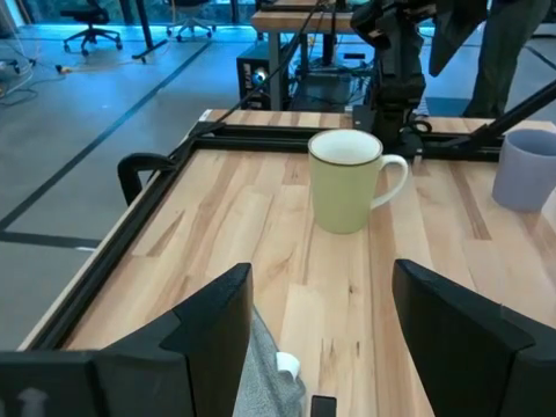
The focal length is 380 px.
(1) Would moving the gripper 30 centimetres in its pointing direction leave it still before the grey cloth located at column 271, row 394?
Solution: No.
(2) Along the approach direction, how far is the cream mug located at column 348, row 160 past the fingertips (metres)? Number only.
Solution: 0.39
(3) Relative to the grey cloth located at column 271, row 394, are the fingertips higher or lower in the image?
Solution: Higher.
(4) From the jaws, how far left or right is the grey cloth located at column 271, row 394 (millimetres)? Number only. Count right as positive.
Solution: -24
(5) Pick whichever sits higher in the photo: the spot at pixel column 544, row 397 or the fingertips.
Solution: The fingertips.
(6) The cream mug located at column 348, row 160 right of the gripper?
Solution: Yes.
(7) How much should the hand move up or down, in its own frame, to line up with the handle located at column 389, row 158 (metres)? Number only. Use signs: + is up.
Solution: -0.05
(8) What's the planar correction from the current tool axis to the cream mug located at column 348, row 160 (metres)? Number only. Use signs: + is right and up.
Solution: 0.07, -0.05
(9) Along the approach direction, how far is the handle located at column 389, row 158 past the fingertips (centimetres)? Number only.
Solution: 39
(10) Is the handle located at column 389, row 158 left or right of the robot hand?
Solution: right
